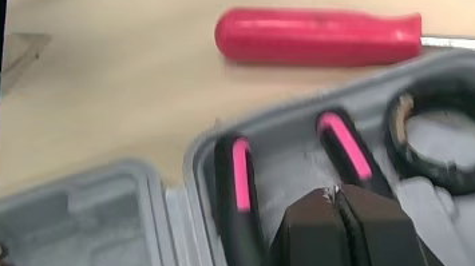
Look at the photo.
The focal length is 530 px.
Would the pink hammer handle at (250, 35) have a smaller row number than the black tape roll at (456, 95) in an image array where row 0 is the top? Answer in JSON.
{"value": "yes"}
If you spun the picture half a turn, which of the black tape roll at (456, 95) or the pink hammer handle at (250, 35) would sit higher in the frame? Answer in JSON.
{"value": "the black tape roll"}
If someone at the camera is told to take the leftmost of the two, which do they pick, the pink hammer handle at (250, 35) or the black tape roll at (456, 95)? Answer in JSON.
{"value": "the pink hammer handle"}
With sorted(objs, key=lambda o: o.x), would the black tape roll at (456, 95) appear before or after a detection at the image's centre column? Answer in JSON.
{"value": "after"}
